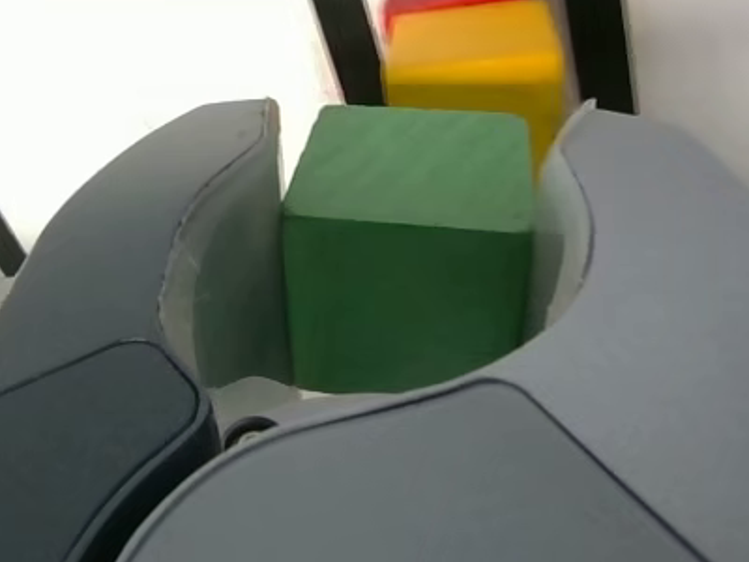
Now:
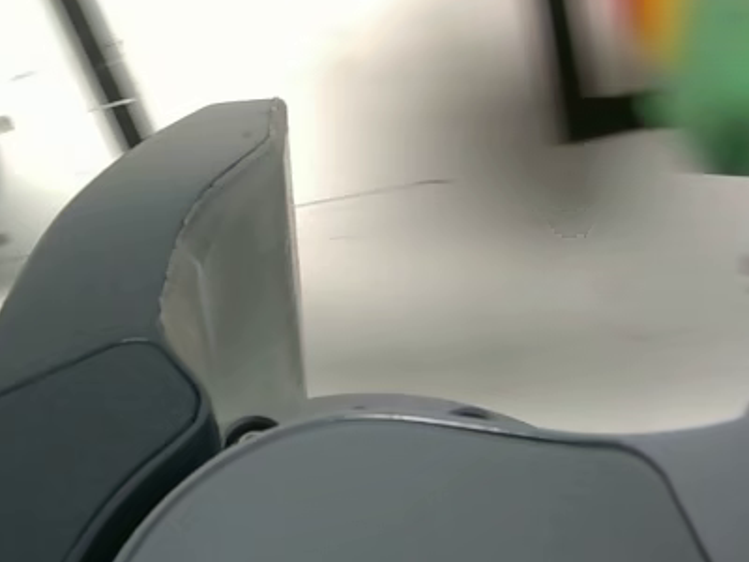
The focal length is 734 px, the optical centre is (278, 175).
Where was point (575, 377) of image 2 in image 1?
hidden
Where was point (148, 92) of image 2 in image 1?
out of view
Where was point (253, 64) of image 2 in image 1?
[68, 121]
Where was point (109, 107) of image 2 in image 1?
out of view
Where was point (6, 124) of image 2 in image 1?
out of view
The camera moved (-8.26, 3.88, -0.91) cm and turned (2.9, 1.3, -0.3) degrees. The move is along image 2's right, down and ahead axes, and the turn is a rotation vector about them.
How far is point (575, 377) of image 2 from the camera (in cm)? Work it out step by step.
In image 1: hidden, so can't triangulate
Depth by eye ≈ 35.8 cm
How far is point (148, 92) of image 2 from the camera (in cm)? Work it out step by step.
In image 1: out of view, so can't triangulate
Depth by eye ≈ 32.3 cm
